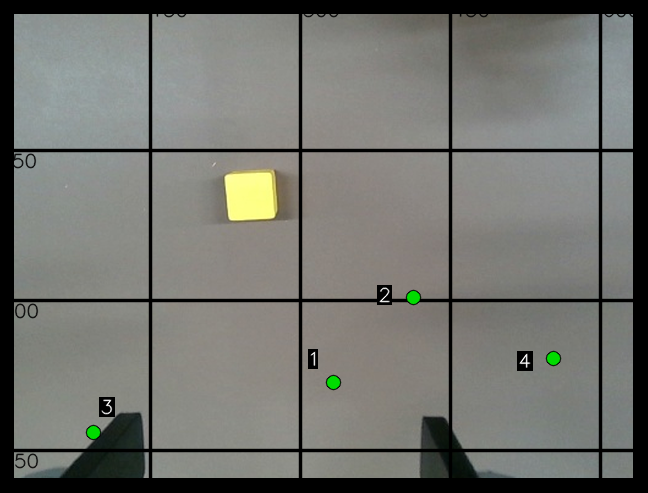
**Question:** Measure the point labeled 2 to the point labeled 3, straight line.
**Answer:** 45.2 cm

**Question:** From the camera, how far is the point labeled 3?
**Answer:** 61.1 cm

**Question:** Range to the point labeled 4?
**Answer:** 60.4 cm

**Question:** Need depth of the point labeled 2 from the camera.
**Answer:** 58.2 cm

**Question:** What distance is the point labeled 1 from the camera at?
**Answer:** 60.4 cm

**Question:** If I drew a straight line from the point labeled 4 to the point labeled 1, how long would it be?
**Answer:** 28.6 cm

